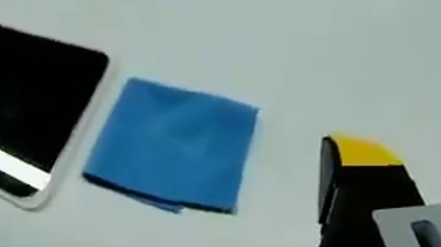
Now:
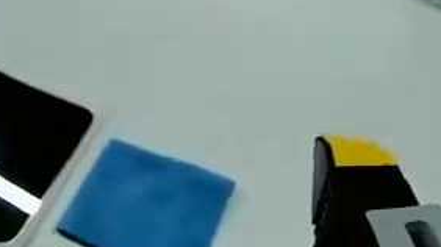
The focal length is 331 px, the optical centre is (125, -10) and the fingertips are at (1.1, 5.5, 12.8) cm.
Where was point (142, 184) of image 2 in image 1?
[165, 120]
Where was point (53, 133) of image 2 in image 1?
[70, 80]
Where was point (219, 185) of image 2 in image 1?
[243, 113]
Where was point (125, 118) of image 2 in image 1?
[140, 58]
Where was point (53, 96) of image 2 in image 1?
[67, 44]
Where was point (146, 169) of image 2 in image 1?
[167, 105]
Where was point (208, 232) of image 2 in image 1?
[237, 162]
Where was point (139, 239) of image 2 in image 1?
[167, 177]
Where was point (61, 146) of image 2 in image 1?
[78, 94]
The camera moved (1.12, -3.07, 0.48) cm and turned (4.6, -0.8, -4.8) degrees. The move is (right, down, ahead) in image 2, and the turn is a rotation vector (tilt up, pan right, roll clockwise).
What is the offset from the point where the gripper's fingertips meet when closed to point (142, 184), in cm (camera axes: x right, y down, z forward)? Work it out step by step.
In image 1: (165, 120)
Lens distortion: too large to triangulate
Depth ~ 22.8 cm
Right of the camera ~ 1.3 cm
Down from the camera ~ 15.3 cm
From the fingertips = (right, down, depth) - fingertips = (1.3, 15.3, 22.8) - (1.1, 5.5, 12.8) = (0.2, 9.8, 10.0) cm
Between the fingers? no
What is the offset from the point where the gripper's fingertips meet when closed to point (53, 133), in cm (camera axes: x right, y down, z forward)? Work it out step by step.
In image 1: (70, 80)
Lens distortion: too large to triangulate
Depth ~ 27.7 cm
Right of the camera ~ -6.6 cm
Down from the camera ~ 13.1 cm
From the fingertips = (right, down, depth) - fingertips = (-6.6, 13.1, 27.7) - (1.1, 5.5, 12.8) = (-7.7, 7.6, 14.9) cm
Between the fingers? no
